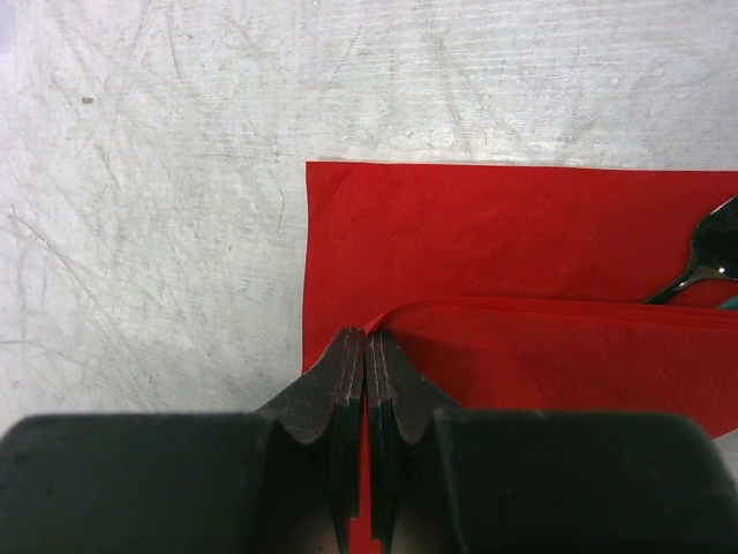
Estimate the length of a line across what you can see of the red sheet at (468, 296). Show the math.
Physical size ≈ 15.3 cm
Edges: (305, 292), (719, 303)
Size in pixels = √((719 − 305)² + (303 − 292)²) = 414 px
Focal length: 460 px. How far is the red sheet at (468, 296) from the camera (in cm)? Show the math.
Depth = focal length × physical size / size in pixels = 460 × 15.3 / 414 = 17.0 cm
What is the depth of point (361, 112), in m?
0.188
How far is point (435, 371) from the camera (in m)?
0.163
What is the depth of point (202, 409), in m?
0.255
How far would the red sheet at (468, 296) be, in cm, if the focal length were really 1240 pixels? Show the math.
Depth = focal length × physical size / size in pixels = 1240 × 15.3 / 414 = 45.8 cm
